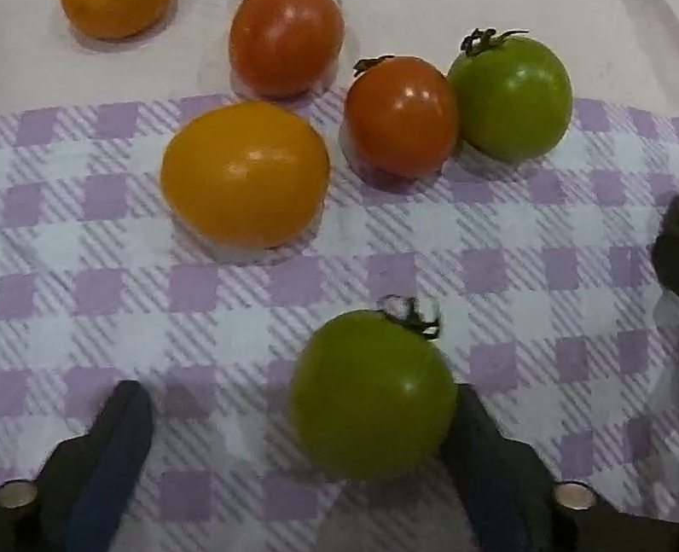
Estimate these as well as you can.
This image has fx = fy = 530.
Prompt: How far off is the surface at 405,388 from whoever took this picture? Tell me briefly.
Response: Around 9.5 cm.

Prompt: distance camera the surface at 143,87
Tell me briefly.
Response: That's 14.1 cm.

Prompt: distance from camera to the surface at 407,85? Tell me briefly.
Response: I'd say 12.0 cm.

Prompt: Please tell me the depth of the surface at 33,106 as seen from the camera. Tell me briefly.
Response: I'd estimate 13.5 cm.

Prompt: The surface at 513,15 to the surface at 33,106, how far? Tell me briefly.
Response: ~16.7 cm

